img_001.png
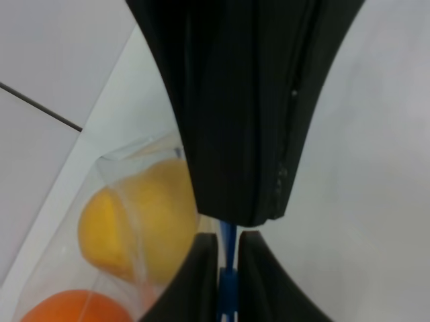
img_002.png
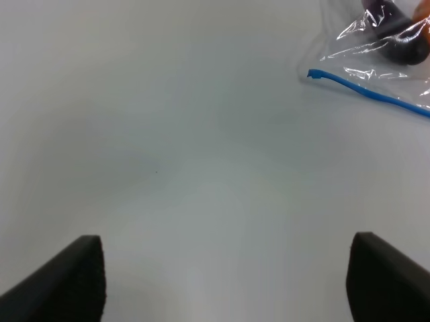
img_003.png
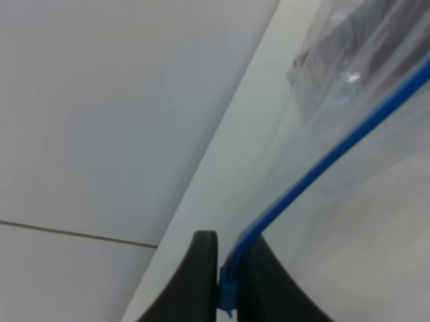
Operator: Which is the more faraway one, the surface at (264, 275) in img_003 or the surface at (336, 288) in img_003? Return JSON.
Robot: {"answer": "surface at (336, 288) in img_003"}
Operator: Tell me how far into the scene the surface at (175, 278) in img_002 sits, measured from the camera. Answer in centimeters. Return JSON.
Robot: {"answer_cm": 38.7}
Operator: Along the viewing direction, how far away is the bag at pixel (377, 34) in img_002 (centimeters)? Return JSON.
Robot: {"answer_cm": 59.6}
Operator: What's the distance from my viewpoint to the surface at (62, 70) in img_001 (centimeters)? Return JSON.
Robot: {"answer_cm": 46.3}
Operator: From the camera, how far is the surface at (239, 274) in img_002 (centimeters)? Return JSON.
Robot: {"answer_cm": 39.3}
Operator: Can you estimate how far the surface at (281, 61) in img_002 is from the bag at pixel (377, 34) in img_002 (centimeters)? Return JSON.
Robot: {"answer_cm": 15.1}
